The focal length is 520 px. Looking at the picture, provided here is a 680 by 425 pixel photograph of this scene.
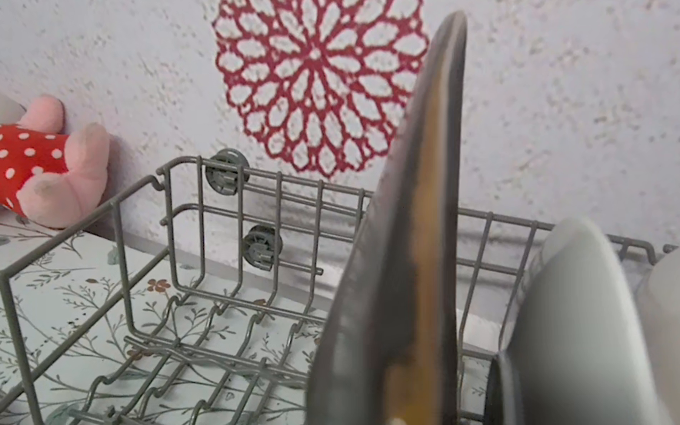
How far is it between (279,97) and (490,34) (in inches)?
6.40

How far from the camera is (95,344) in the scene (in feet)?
1.093

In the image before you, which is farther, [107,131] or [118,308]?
[107,131]

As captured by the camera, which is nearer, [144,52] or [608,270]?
[608,270]

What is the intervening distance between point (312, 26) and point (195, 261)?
0.656ft

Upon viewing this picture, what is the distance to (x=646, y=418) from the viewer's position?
83mm

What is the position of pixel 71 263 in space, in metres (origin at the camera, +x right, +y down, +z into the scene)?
(-0.215, 0.041, 0.417)

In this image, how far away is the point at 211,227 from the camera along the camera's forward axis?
0.474 metres

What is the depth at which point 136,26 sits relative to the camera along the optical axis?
0.444m

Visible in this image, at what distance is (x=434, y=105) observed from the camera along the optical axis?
9.4cm

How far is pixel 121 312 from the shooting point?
36.7cm

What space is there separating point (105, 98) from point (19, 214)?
119 mm

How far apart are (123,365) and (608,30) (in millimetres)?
353

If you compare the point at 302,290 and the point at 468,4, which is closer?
the point at 468,4

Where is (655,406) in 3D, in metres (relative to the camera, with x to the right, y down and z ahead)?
(0.054, 0.031, 0.084)

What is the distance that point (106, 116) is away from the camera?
0.486 metres

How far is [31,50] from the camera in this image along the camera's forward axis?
1.611 feet
